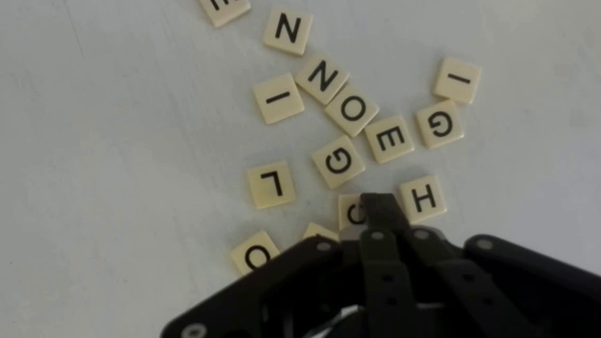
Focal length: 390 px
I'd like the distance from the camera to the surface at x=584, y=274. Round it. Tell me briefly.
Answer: That's 10 centimetres.
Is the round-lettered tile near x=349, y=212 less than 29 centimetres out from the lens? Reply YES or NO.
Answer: YES
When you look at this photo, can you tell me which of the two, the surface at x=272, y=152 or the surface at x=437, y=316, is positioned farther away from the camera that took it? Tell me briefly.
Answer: It would be the surface at x=272, y=152.
